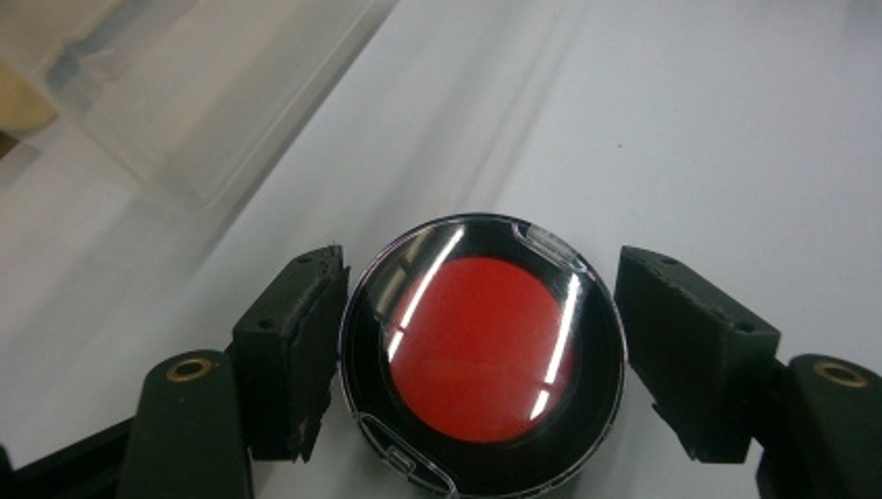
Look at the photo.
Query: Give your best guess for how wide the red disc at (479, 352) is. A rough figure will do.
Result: 0.03 m
